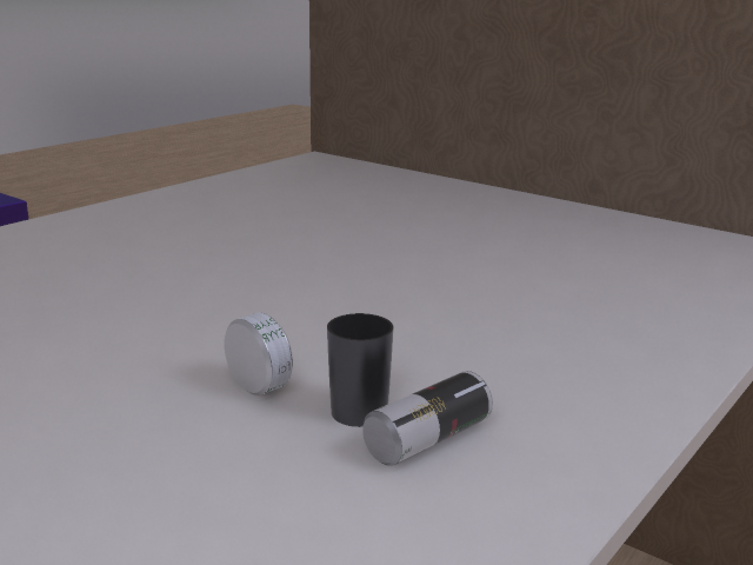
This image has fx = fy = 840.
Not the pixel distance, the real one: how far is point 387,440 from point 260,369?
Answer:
179 millimetres
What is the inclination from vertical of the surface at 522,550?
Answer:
90°
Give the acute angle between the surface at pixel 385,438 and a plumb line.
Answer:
0°
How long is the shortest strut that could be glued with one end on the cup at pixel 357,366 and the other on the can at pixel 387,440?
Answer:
27 millimetres
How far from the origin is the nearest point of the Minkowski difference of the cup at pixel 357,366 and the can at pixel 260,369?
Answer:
45 millimetres
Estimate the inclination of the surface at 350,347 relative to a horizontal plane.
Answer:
88°
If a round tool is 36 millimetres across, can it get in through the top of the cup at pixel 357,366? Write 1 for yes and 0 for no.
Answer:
1
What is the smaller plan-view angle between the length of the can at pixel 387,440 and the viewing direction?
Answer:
48°
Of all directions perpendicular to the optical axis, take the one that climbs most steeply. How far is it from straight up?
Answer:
21°
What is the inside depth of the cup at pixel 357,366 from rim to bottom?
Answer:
95 millimetres
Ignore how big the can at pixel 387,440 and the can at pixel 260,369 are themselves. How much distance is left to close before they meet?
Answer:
126 millimetres
